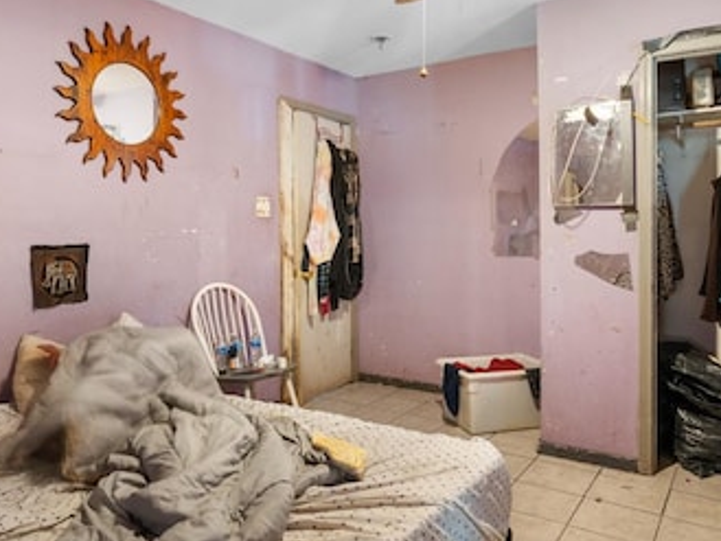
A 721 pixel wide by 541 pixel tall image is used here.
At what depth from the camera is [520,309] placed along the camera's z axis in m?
3.88

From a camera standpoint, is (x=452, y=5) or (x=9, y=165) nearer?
(x=9, y=165)

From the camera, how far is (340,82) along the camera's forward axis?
4130 mm

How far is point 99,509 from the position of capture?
1.42 m

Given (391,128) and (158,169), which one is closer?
(158,169)

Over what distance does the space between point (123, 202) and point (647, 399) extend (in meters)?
2.75

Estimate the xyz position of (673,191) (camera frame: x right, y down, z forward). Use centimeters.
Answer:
(181, -48, 330)

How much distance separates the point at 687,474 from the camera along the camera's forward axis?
2.95 meters

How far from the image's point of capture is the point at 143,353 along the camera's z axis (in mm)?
1913

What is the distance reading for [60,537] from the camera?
1373 millimetres

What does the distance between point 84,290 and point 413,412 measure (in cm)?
222

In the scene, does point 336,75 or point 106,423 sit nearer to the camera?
point 106,423

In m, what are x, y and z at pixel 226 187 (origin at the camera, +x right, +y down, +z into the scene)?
(-0.80, -0.51, 3.25)

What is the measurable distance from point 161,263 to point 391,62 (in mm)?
2210

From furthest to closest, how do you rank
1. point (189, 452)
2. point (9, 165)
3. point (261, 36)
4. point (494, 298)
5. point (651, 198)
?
point (494, 298) > point (261, 36) > point (651, 198) > point (9, 165) > point (189, 452)

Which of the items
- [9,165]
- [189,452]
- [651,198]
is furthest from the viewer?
[651,198]

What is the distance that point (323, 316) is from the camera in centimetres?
410

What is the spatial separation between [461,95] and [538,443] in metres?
2.29

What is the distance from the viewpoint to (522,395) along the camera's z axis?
3.48 meters

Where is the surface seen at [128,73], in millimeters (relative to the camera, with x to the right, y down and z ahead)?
(-1157, -987, 2624)

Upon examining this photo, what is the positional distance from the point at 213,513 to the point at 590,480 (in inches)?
84.5

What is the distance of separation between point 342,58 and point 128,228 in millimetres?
1975

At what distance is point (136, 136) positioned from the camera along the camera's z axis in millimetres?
2697
